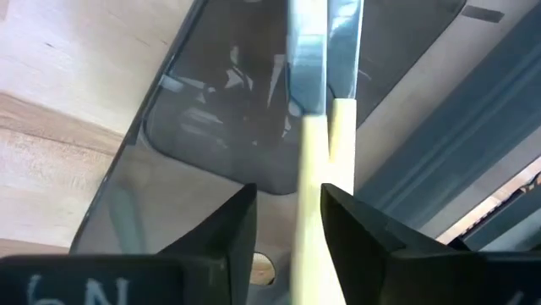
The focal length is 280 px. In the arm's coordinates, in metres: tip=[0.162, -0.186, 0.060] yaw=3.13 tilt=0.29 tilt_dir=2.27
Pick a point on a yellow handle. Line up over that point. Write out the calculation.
Yellow handle: pixel (312, 195)
Going straight down, the gripper lands at: (264, 117)
Gap right in the picture ≈ 0.011 m
Gap up in the picture ≈ -0.010 m
Picture right, in the arm's axes = (cos(yaw), sin(yaw)) = (cos(3.13), sin(3.13)) = (-1.000, 0.012)
Picture up, in the arm's axes = (-sin(yaw), cos(yaw)) = (-0.012, -1.000)
Move = gap right * picture right + gap up * picture up = 0.011 * (-1.000, 0.012) + (-0.010) * (-0.012, -1.000) = (-0.011, 0.010) m
New position = tip + move = (0.162, -0.186) + (-0.011, 0.010) = (0.151, -0.176) m
Distance to move = sqrt((-0.011)^2 + 0.010^2) = 0.015 m
Lined up already (within 0.02 m)? 0.015 < 0.02, so yes
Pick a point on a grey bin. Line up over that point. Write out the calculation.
Grey bin: pixel (211, 93)
Going straight down, the gripper lands at: (264, 117)
Gap right in the picture ≈ -0.030 m
Gap up in the picture ≈ 0.018 m
Picture right, in the arm's axes = (cos(yaw), sin(yaw)) = (cos(3.13), sin(3.13)) = (-1.000, 0.012)
Picture up, in the arm's axes = (-sin(yaw), cos(yaw)) = (-0.012, -1.000)
Move = gap right * picture right + gap up * picture up = -0.030 * (-1.000, 0.012) + 0.018 * (-0.012, -1.000) = (0.030, -0.018) m
New position = tip + move = (0.162, -0.186) + (0.030, -0.018) = (0.192, -0.204) m
Distance to move = sqrt(0.030^2 + (-0.018)^2) = 0.035 m
Lined up already (within 0.02 m)? 0.035 >= 0.02, so no
